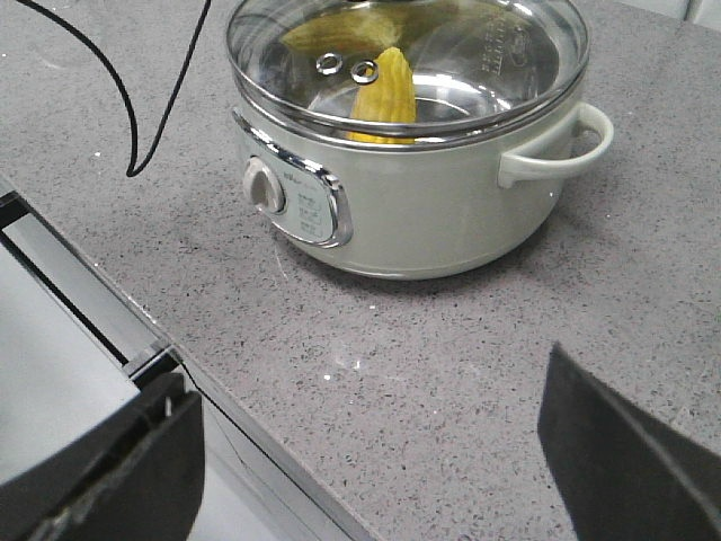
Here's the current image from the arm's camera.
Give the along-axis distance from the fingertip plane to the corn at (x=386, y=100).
33.4 centimetres.
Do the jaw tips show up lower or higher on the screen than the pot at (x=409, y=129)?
Lower.
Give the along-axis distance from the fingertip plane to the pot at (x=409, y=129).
21.3 centimetres.
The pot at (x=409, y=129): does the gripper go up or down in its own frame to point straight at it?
Up.
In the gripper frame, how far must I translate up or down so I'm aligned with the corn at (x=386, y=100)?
3.5 centimetres up.
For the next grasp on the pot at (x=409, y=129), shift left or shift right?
Right.
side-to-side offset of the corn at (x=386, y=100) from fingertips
1.7 centimetres right.
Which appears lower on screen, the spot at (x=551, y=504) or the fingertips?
The spot at (x=551, y=504).
